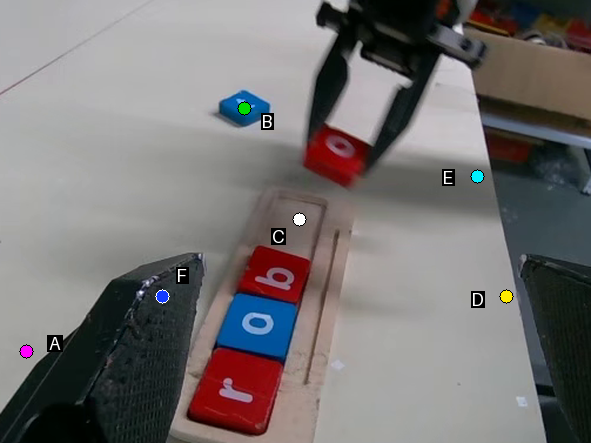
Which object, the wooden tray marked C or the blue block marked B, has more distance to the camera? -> the blue block
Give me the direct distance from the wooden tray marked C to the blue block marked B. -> 5.5 in
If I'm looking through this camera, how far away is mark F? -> 3.2 in
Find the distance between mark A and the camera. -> 8.5 in
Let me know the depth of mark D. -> 10.7 in
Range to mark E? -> 14.7 in
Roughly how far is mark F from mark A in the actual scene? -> 6.9 in
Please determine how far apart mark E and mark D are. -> 5.2 in
